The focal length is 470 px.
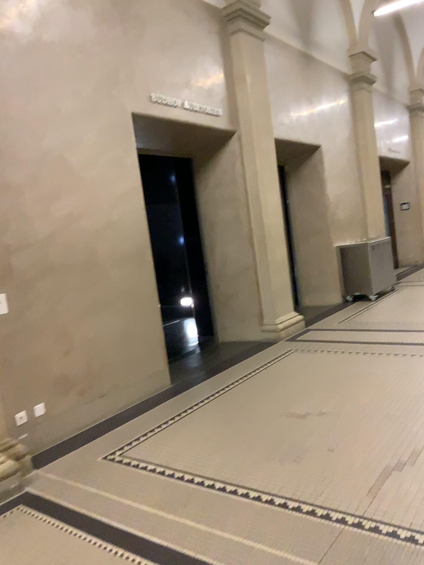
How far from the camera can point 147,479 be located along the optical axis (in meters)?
2.89

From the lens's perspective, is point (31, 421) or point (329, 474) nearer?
point (329, 474)

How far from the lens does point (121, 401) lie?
4.30m

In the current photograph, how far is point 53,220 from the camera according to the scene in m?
3.81

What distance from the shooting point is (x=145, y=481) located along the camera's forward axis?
2.87 metres

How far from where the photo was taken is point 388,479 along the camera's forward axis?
101 inches

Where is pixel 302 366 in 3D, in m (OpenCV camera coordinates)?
(0.93, 0.91, 4.77)

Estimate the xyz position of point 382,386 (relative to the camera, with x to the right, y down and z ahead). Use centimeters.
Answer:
(144, 92, 396)

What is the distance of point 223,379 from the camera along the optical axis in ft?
15.4

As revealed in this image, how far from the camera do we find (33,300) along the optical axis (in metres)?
3.62

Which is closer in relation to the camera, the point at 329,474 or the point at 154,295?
the point at 329,474

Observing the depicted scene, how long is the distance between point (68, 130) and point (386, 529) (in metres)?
3.62

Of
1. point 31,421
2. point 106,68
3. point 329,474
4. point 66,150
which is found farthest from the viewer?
point 106,68

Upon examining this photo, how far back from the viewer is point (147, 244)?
4855 mm

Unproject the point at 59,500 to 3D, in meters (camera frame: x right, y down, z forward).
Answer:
(-0.89, 1.32, 2.76)

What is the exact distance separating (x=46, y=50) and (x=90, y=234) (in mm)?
1520

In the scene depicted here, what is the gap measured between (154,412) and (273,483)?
63.4 inches

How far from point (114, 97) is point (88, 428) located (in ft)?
9.83

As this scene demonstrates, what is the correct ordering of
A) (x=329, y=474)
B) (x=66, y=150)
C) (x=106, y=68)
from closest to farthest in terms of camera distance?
(x=329, y=474), (x=66, y=150), (x=106, y=68)

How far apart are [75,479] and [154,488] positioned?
0.59 m

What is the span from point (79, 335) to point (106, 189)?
1331 mm

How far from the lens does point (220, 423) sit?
3.63 m
